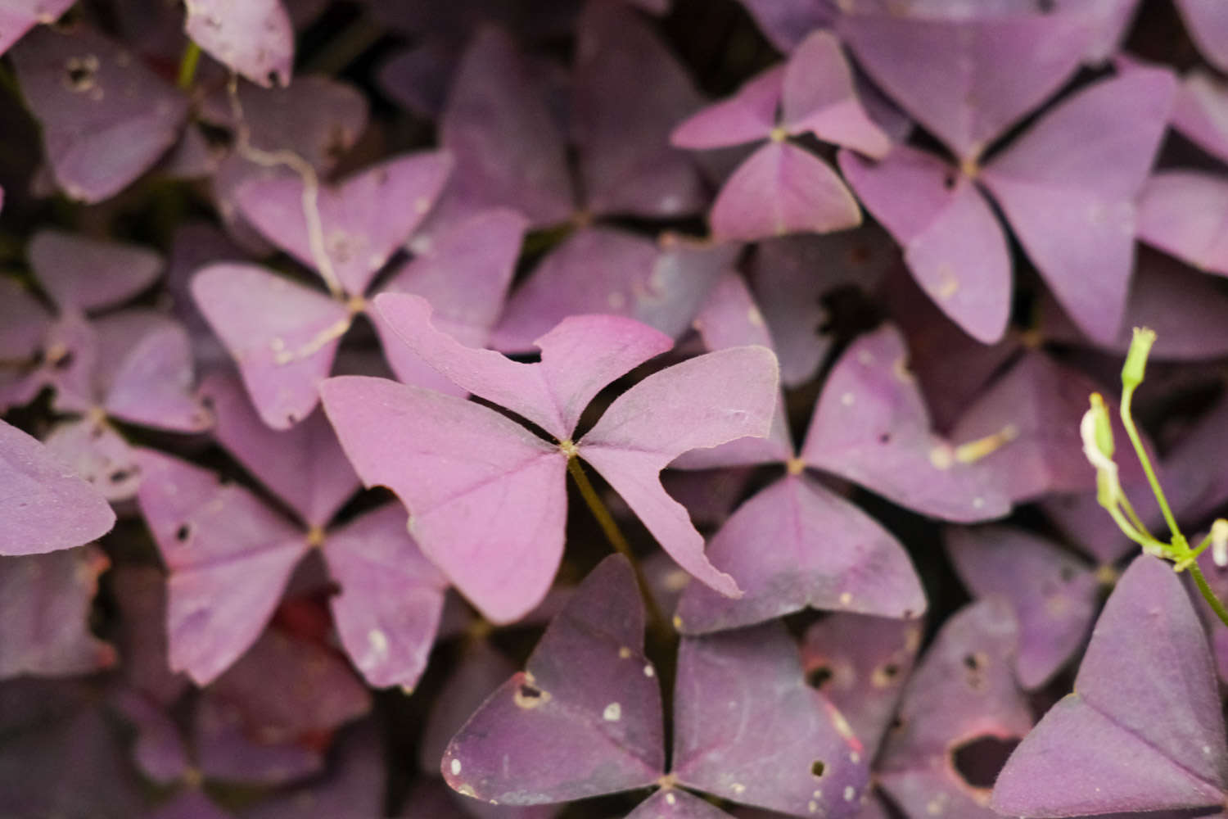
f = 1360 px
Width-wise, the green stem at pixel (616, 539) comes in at 0.2 centimetres.
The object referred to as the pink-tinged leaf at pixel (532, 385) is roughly 4.1 centimetres long.
